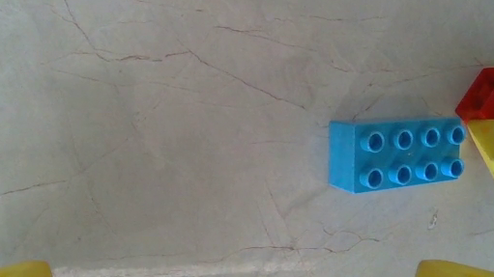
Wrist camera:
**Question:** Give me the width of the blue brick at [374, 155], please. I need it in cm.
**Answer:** 2.9 centimeters

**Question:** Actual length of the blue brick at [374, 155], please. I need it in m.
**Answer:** 0.064 meters

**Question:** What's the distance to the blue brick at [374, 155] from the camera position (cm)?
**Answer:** 16.9 centimeters

